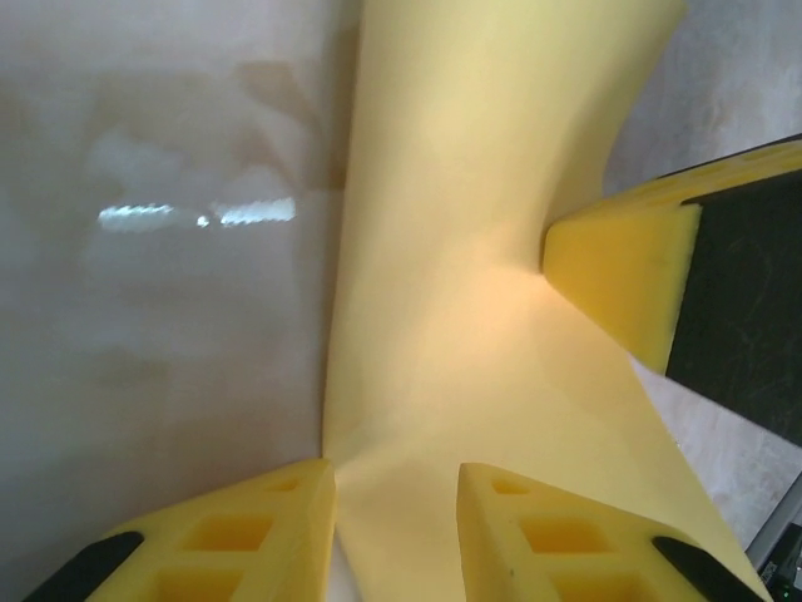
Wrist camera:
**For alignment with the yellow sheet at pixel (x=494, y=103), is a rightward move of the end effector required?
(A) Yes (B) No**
(A)

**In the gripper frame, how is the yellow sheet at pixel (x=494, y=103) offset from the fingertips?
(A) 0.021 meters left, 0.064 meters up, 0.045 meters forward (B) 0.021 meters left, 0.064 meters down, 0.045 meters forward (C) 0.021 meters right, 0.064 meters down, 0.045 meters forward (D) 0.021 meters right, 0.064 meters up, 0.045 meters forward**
(D)

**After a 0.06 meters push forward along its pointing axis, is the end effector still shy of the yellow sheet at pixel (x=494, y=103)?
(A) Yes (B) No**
(B)

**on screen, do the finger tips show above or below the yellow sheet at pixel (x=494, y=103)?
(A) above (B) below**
(B)

